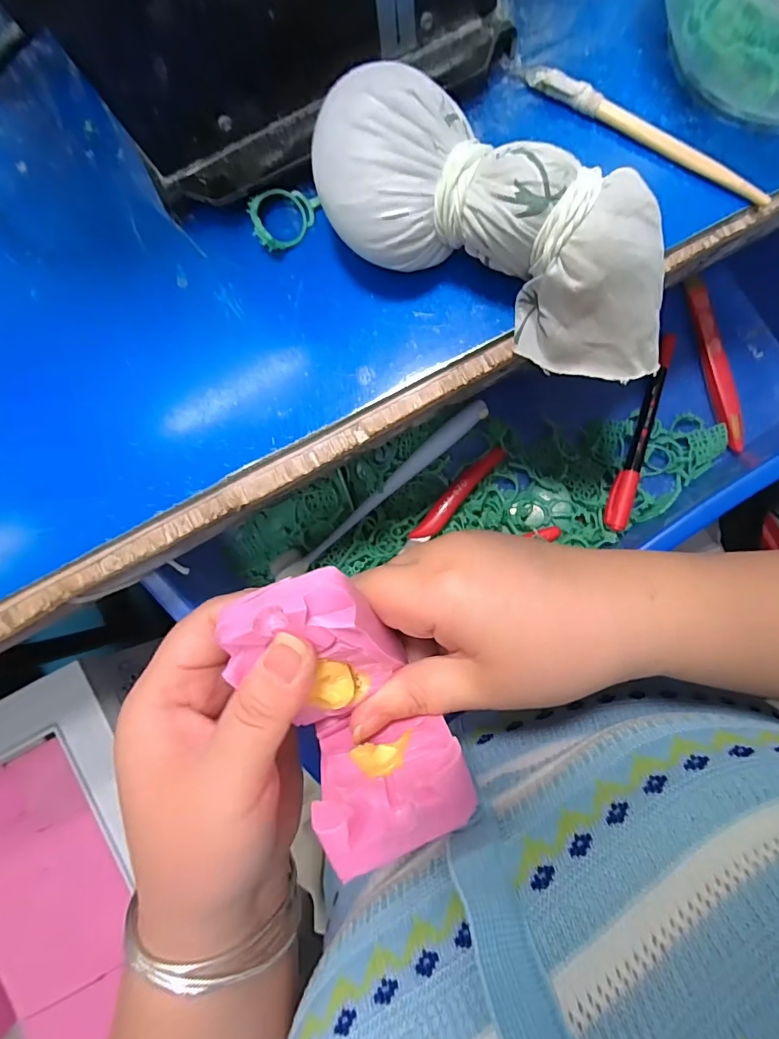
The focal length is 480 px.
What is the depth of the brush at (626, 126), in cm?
19.8
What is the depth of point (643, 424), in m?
0.324
